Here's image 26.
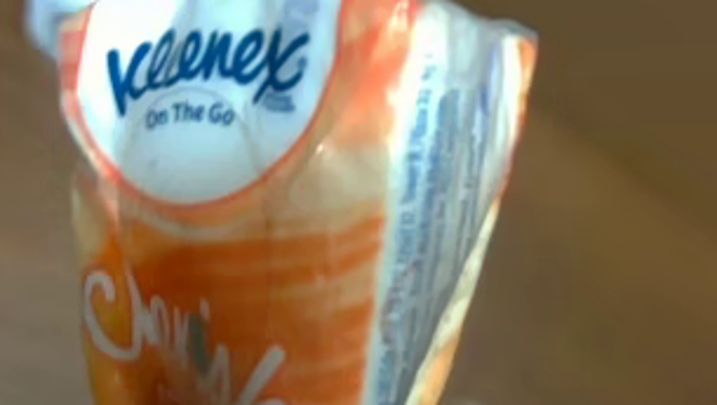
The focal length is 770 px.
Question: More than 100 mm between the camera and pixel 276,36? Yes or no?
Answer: No

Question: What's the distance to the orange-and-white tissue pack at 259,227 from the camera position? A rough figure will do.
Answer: Approximately 77 mm

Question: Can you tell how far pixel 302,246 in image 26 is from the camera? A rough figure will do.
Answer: Approximately 76 mm

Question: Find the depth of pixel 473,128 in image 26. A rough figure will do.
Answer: Approximately 87 mm

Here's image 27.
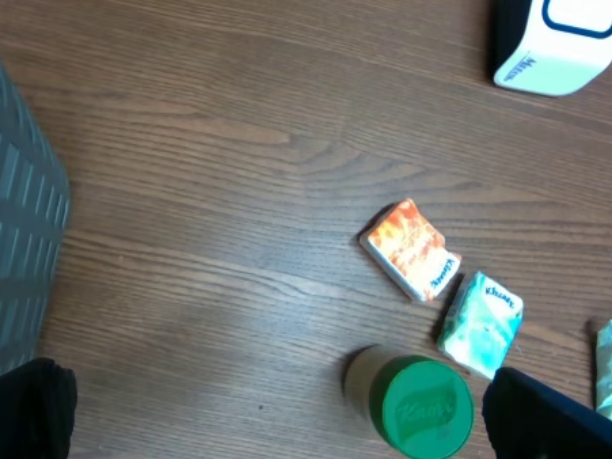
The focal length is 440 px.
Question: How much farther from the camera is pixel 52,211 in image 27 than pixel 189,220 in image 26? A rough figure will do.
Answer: 203 mm

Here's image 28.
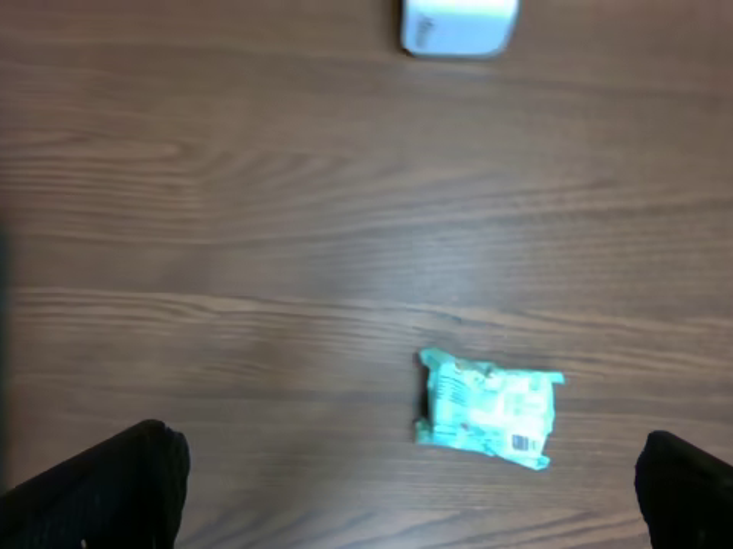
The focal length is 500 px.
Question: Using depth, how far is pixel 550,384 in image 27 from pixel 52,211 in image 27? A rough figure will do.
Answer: Approximately 439 mm

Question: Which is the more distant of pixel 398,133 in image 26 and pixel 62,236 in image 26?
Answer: Pixel 62,236 in image 26

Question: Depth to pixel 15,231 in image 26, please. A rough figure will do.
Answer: Approximately 369 mm

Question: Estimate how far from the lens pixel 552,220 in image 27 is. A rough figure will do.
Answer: Approximately 438 mm

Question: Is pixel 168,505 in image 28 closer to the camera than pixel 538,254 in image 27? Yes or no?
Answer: Yes

